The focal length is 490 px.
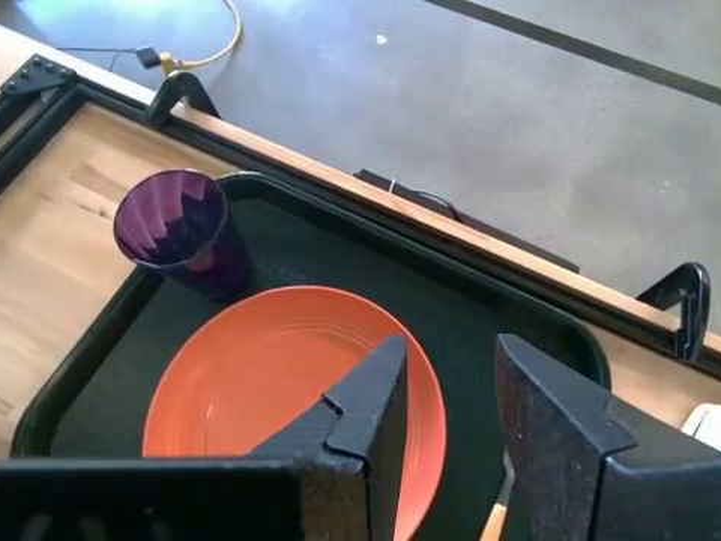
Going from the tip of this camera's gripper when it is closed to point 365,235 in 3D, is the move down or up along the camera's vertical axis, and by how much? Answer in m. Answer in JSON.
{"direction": "up", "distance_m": 0.054}

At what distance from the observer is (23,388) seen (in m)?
0.48

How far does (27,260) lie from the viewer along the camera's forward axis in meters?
0.54

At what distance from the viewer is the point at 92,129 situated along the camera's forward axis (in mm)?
593

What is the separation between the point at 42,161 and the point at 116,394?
0.963 feet

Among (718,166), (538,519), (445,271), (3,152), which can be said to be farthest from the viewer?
(718,166)

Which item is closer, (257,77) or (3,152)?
(3,152)

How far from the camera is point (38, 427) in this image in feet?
1.48

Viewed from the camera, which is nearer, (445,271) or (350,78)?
(445,271)

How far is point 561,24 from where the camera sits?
5.551 feet

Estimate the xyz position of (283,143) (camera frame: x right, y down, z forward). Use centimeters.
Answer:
(-24.1, -40.3, 158.0)

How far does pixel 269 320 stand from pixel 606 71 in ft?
5.35

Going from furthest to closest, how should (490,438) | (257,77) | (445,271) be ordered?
1. (257,77)
2. (445,271)
3. (490,438)

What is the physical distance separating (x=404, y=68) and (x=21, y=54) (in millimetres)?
1256

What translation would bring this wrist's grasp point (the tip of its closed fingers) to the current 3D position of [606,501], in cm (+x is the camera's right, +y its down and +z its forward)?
(0.8, 1.0, -5.1)

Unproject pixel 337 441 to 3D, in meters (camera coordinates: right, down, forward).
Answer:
(-0.003, 0.021, 0.061)

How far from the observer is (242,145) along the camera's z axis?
0.55m

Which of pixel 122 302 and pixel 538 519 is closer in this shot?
pixel 538 519

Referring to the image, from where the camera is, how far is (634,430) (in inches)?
2.42

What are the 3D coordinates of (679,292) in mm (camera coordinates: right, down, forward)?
(308, 21, 439)

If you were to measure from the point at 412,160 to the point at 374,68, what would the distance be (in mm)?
407

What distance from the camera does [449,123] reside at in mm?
1560

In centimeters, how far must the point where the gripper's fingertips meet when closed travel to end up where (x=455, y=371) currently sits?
35.4

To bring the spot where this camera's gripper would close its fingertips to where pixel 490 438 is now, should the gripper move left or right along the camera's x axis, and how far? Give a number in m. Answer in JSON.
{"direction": "right", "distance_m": 0.094}

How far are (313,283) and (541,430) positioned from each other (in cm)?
42.4

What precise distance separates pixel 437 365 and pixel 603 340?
0.16 m

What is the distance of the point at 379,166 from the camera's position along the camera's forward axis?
1.52 m
